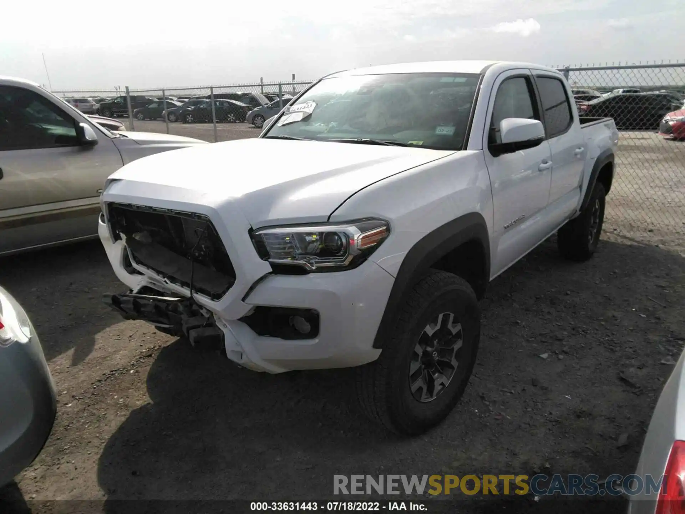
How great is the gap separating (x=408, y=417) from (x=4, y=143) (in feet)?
13.4

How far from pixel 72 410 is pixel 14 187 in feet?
7.86

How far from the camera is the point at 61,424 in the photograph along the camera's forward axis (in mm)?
2766

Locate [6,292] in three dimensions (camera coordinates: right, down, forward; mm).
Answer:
(-1587, 169, 2396)

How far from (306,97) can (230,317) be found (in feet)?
7.46

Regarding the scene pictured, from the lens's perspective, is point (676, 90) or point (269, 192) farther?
point (676, 90)

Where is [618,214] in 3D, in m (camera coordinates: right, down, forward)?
(3.86, -0.59, 7.10)

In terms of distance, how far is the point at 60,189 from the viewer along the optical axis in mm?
4562

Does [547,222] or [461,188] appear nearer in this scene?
[461,188]

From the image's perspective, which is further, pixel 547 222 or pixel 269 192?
pixel 547 222

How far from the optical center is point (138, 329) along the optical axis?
3.79 m

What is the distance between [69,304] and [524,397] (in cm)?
356

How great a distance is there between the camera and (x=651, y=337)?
363cm

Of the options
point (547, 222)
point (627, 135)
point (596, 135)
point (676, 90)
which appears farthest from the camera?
point (627, 135)

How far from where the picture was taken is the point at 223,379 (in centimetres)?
316

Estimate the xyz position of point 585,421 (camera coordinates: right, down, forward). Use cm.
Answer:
(132, 89, 275)

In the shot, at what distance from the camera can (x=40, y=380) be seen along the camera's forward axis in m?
2.02

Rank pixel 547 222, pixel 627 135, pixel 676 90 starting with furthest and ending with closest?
pixel 627 135 → pixel 676 90 → pixel 547 222

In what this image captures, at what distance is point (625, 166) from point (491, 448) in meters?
10.5

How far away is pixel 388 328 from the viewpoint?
219 centimetres

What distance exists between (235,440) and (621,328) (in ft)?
9.47

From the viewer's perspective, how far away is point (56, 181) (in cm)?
454

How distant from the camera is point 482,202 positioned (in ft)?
9.25
